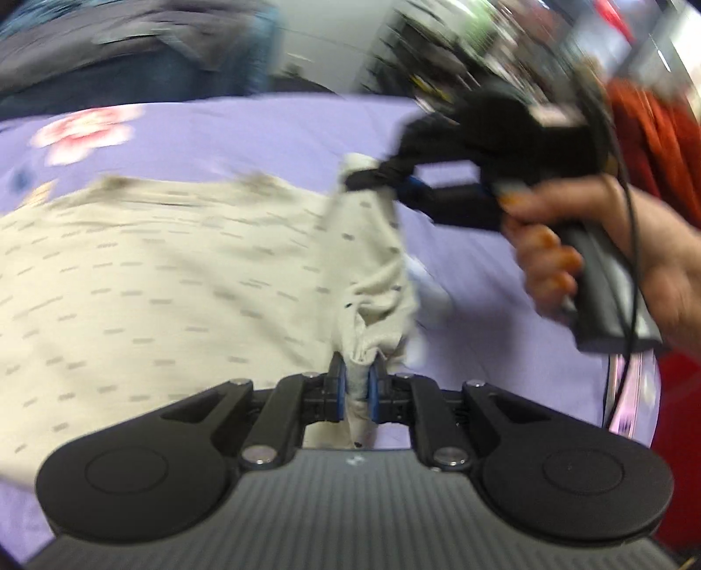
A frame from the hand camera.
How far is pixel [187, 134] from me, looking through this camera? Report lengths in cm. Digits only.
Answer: 34.8
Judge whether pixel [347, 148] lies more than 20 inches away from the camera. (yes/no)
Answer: No
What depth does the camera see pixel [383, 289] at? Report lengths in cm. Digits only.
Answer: 18.5
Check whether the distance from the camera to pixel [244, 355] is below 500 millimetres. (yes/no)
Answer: Yes
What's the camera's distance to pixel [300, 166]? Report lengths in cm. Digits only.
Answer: 37.0
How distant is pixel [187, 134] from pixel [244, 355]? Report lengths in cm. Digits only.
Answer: 30.4
